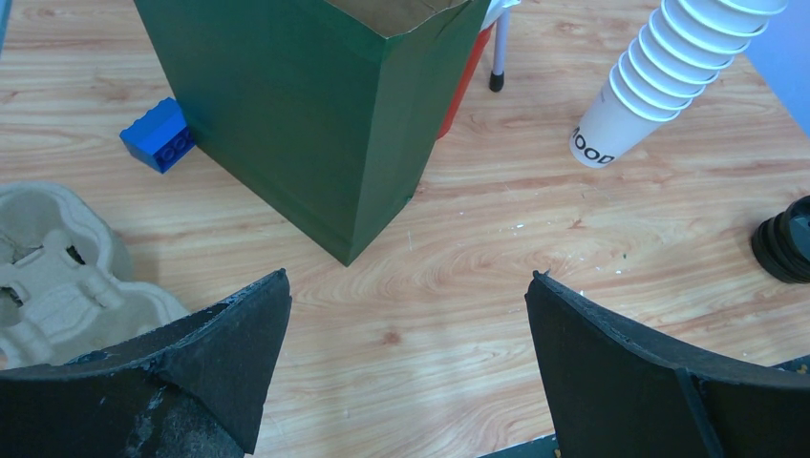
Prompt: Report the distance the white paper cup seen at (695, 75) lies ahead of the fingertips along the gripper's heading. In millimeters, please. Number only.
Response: 293

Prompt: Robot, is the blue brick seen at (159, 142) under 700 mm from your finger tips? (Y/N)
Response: Y.

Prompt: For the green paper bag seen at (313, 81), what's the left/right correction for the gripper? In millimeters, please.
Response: left: 52

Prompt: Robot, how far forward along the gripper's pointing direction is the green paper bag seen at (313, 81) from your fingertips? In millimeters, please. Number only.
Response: 122

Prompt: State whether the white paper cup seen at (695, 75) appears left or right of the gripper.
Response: right

